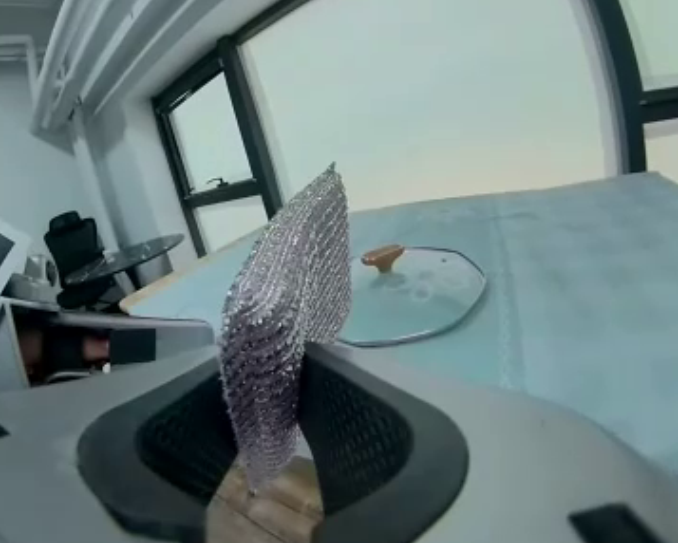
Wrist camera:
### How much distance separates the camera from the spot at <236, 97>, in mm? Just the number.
1347

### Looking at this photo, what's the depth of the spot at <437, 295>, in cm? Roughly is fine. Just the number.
46

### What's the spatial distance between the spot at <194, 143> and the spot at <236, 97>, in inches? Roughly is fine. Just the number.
26

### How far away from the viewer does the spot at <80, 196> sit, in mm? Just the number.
1941

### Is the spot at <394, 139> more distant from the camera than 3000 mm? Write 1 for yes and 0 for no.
0

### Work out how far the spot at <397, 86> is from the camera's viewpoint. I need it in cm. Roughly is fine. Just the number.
109

